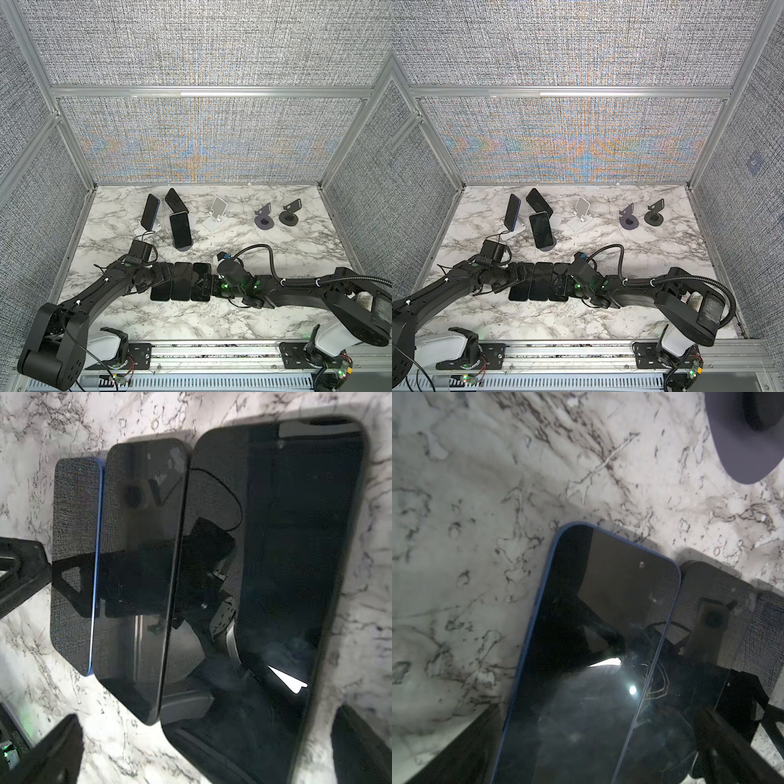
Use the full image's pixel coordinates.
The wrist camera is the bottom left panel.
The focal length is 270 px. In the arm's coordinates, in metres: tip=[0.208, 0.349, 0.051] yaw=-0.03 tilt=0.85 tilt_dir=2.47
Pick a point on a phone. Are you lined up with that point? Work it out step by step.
Phone: pixel (277, 595)
Where the gripper would land if lowered straight down: (235, 703)
Gap right in the picture ~ 0.021 m
Gap up in the picture ~ 0.044 m
Picture right, in the arm's axes = (cos(yaw), sin(yaw)) = (cos(-0.03), sin(-0.03)) = (1.000, -0.030)
Picture up, in the arm's axes = (-sin(yaw), cos(yaw)) = (0.030, 1.000)
Move = gap right * picture right + gap up * picture up = 0.021 * (1.000, -0.030) + 0.044 * (0.030, 1.000) = (0.022, 0.043) m
Target = tip + move = (0.208, 0.349) + (0.022, 0.043) = (0.230, 0.392) m
Length of the move = sqrt(0.022**2 + 0.043**2) = 0.048 m
Lined up (within 0.02 m)? 0.048 >= 0.02, so no
